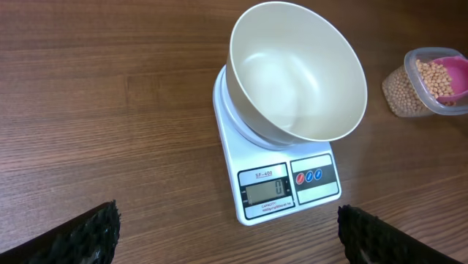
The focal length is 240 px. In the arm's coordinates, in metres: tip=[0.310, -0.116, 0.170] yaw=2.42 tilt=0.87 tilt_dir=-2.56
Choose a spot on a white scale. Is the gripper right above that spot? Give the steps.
White scale: pixel (283, 176)
Going straight down, the gripper lands at: (184, 221)
Gap right in the image ~ 0.114 m
Gap up in the image ~ 0.052 m
Image right, in the arm's axes = (cos(yaw), sin(yaw)) = (cos(2.42), sin(2.42)) = (-0.751, 0.661)
Image up, in the arm's axes = (-sin(yaw), cos(yaw)) = (-0.661, -0.751)
Move = gap right * image right + gap up * image up = 0.114 * (-0.751, 0.661) + 0.052 * (-0.661, -0.751) = (-0.120, 0.036) m
New position = tip + move = (0.310, -0.116) + (-0.120, 0.036) = (0.190, -0.080) m
Distance to move = sqrt((-0.120)**2 + 0.036**2) = 0.125 m
Lined up (within 0.02 m)? 0.125 >= 0.02, so no
